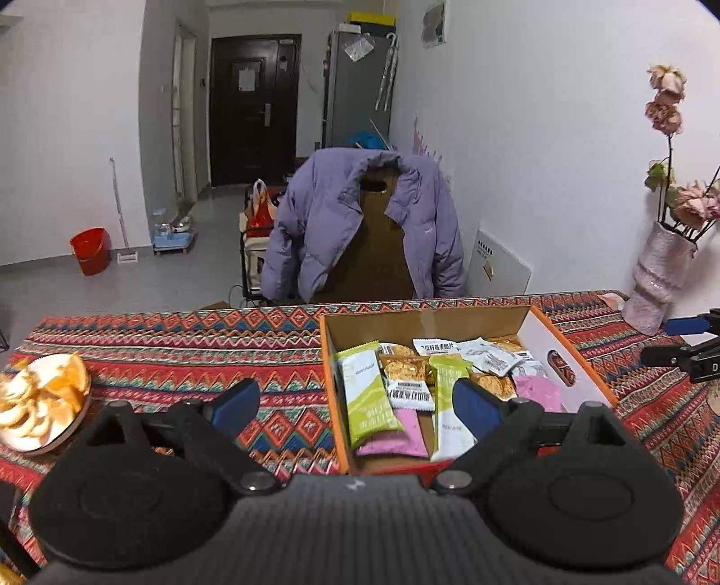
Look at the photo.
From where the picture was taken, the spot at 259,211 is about 142.5 centimetres away.
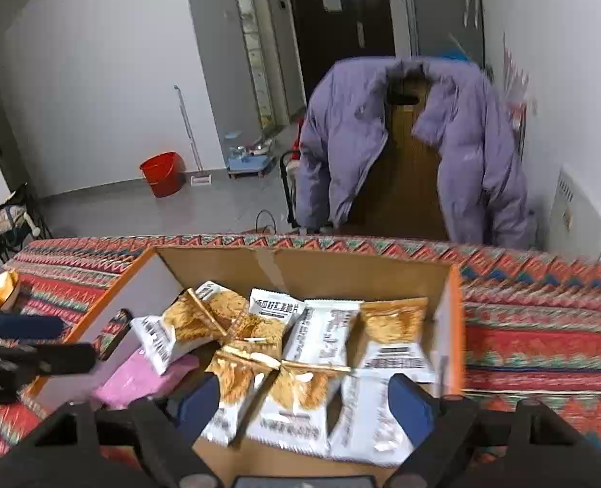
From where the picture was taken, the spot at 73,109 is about 273.0 centimetres away.
